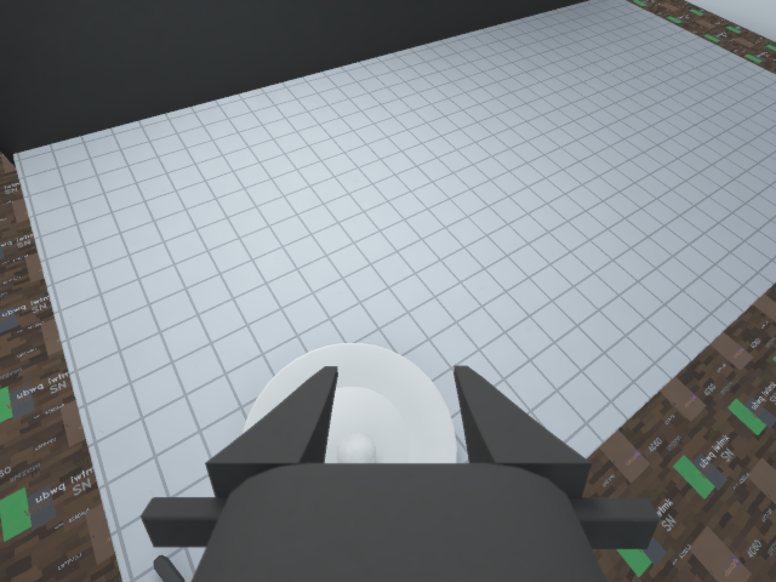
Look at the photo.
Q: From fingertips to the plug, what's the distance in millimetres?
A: Right now, the plug is 366 millimetres from the gripper tips.
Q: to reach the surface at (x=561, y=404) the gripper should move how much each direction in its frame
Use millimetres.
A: Relative to the jaws and in their own frame, the surface at (x=561, y=404) is 214 millimetres right, 233 millimetres down and 249 millimetres forward.
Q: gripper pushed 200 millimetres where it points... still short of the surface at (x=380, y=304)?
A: Yes.
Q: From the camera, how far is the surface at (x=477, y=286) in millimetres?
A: Looking through the camera, the surface at (x=477, y=286) is about 561 millimetres away.
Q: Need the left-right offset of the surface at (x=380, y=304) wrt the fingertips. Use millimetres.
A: Seen from the wrist camera, the surface at (x=380, y=304) is offset from the fingertips by 19 millimetres left.
